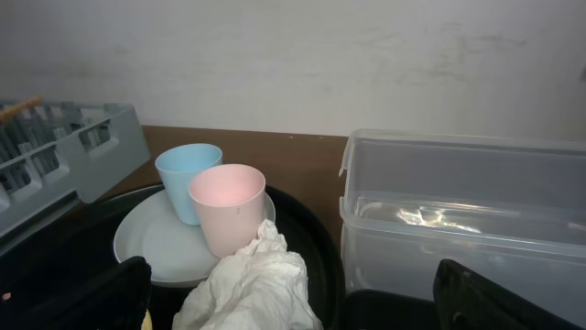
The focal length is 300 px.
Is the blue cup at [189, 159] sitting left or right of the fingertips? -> left
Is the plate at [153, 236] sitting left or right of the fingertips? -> left
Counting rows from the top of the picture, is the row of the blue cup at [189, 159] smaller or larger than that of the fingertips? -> smaller
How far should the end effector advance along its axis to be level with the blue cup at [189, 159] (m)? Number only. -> 0.283
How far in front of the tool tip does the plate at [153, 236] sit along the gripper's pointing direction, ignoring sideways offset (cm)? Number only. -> 21.9
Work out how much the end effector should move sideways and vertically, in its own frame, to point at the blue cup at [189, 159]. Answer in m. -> left: 0.133, down: 0.084
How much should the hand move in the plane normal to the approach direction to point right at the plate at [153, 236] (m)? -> left: 0.169, down: 0.159
